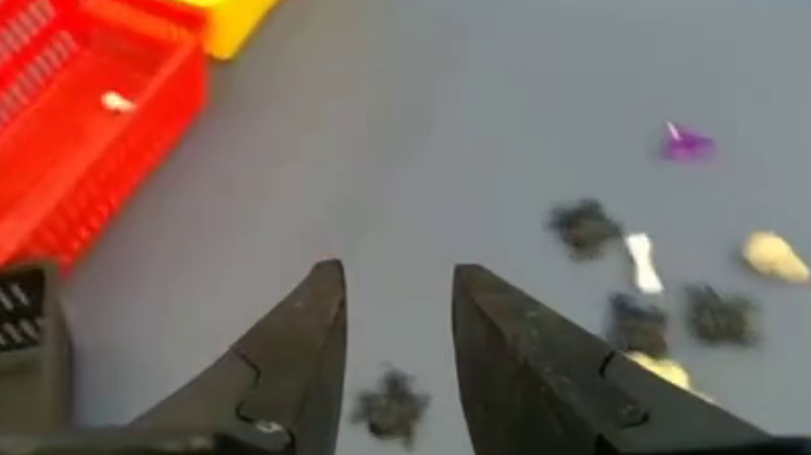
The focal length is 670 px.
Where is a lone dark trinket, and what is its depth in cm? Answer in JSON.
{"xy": [388, 406], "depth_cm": 26.4}
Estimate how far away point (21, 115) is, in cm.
36.3
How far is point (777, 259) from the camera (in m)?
0.276
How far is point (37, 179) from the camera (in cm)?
33.9
